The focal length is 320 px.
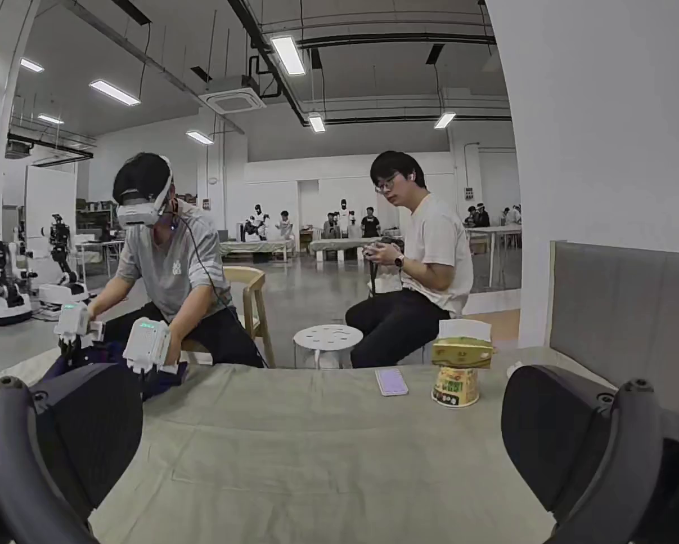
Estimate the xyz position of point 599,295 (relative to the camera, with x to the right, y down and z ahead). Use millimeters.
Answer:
(757, 103, 744)

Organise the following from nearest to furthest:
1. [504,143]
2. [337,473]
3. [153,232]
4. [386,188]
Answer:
[337,473]
[153,232]
[386,188]
[504,143]

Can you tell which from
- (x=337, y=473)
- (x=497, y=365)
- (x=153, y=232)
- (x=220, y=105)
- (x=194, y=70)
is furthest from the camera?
(x=194, y=70)

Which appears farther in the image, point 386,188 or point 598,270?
point 386,188

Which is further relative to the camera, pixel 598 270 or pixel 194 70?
pixel 194 70

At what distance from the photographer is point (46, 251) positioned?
112.95 inches

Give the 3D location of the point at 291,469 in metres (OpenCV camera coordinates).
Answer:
(-0.088, 0.402, 0.570)

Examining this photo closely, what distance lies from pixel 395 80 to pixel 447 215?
871.0 cm

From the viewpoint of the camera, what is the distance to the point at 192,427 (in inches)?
26.77

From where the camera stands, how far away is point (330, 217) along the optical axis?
883.8cm

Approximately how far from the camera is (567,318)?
90.1 centimetres

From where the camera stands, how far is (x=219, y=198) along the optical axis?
344.98 inches

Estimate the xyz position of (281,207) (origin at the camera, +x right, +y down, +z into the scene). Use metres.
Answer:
(-1.651, -1.816, 8.859)

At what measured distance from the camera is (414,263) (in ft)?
4.272

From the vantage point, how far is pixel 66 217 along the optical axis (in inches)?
155.86

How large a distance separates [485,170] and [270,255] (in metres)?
6.623

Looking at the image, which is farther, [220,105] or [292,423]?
[220,105]

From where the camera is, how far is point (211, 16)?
4.641m

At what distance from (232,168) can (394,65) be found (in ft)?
18.246

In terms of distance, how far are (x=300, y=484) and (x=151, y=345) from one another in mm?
500

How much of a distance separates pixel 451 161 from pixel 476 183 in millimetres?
971

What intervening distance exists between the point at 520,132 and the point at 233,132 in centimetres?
909.4

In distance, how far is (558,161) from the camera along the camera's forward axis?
102.4 centimetres
